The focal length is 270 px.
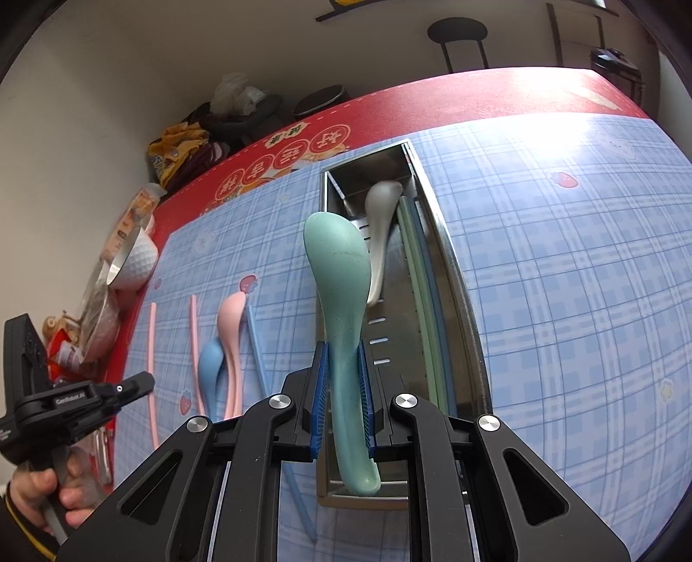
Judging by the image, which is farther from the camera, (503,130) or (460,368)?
(503,130)

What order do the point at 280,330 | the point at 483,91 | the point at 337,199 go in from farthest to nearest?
the point at 483,91, the point at 337,199, the point at 280,330

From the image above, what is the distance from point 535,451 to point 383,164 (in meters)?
0.273

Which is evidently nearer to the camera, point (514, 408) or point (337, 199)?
point (514, 408)

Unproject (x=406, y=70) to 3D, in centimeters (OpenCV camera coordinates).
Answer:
(27.6, -91.5, 82.7)

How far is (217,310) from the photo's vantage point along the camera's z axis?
28.9 centimetres

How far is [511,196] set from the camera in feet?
0.633

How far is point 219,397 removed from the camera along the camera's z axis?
0.227 meters

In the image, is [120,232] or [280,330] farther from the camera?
[120,232]

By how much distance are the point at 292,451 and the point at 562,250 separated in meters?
0.218

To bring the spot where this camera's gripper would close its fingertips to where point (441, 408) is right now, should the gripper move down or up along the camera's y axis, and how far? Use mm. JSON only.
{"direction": "down", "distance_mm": 38}

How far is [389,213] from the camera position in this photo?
22.6cm

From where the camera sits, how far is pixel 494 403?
134 millimetres

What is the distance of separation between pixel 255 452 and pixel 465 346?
11.4 centimetres

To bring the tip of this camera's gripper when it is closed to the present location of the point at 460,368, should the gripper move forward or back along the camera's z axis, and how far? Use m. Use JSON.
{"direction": "forward", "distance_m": 0.023}

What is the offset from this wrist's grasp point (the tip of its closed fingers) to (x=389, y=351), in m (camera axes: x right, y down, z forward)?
(0.032, 0.009, 0.053)

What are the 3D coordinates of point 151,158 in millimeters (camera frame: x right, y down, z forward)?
(-761, -518, 778)

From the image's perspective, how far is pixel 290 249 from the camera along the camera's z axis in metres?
0.280

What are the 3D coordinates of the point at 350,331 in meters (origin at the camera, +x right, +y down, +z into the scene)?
(0.004, 0.020, 0.121)

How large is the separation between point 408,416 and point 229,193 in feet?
1.567

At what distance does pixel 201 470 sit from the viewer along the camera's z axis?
0.162ft

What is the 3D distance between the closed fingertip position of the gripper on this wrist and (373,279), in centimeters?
9.0

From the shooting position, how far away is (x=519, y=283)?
6.32 inches

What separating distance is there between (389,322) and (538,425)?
0.427 feet

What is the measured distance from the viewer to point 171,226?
51.7 centimetres

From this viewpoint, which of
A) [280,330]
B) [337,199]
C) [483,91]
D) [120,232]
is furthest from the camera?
[120,232]

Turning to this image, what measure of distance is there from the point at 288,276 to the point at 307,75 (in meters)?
1.105
